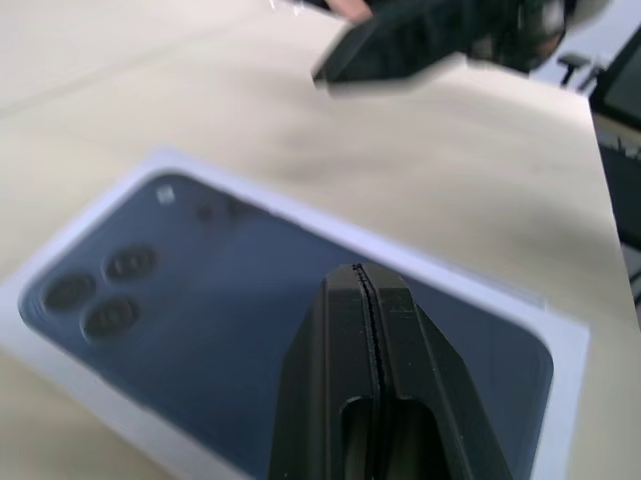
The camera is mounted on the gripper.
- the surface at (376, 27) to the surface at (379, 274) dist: 0.116 metres
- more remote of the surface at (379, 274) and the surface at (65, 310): The surface at (65, 310)
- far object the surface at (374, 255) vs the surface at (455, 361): The surface at (374, 255)
